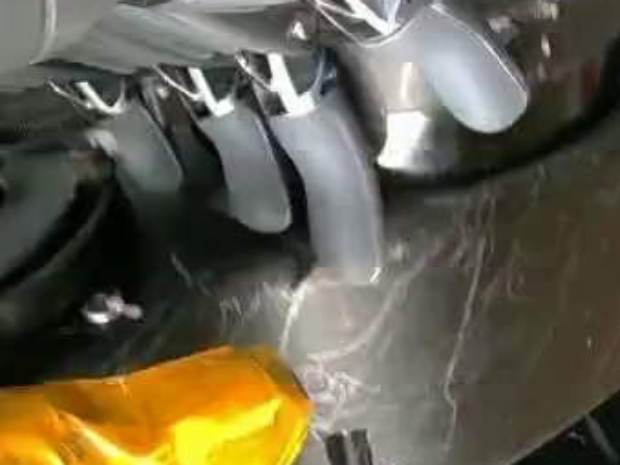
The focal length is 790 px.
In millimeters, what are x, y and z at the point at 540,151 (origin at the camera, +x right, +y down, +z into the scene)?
(49, -17, 166)

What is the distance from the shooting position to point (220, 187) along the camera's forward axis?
0.17 m

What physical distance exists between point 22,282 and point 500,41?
99mm

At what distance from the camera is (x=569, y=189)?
17.0 cm

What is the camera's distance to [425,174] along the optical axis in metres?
0.16

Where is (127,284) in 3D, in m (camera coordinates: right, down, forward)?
(-0.037, 0.010, 0.158)

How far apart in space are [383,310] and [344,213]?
0.03m

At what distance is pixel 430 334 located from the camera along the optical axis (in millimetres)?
173

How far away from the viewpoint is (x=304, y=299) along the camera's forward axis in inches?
6.34

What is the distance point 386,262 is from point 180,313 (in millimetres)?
42

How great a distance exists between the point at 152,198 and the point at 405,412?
77 mm

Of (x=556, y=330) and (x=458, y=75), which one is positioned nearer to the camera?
(x=458, y=75)

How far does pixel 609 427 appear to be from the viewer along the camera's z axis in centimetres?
30.8

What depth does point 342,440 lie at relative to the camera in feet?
0.62

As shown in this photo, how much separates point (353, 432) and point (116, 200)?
0.255 ft

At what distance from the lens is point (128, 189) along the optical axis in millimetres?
171

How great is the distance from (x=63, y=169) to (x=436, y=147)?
7.9 centimetres

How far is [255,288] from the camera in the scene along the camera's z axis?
158mm

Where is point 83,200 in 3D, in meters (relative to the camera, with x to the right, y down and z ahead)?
(-0.047, -0.007, 0.163)
